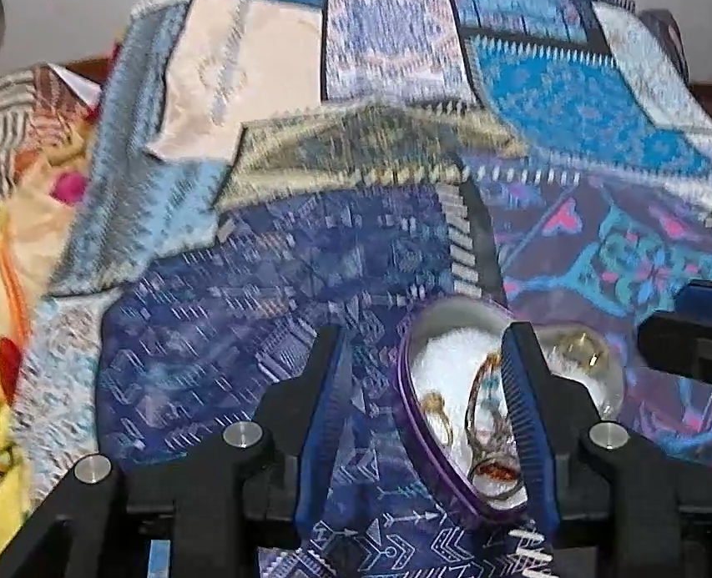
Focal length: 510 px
(1) quick check: point (25,15) or point (14,370) closer to cam?
Solution: point (14,370)
(2) Depth reading at point (5,206)?
Solution: 45.1 cm
(3) Camera-to-point (155,493) range?
Solution: 7.4 cm
(4) Can you tell how far point (122,176) is from the camera?
Solution: 36.3 cm
(5) In this picture, how far from the camera is point (690,337)?
Solution: 12.1 cm
(6) What depth would a depth sensor at the camera report for point (257,67)?
Solution: 51.1 cm
(7) Using depth, how far is point (155,493) from point (25,15)?
Solution: 168.1 cm
(8) Estimate the real-world distance between point (5,206) and point (122,176).
Solution: 21.5 cm
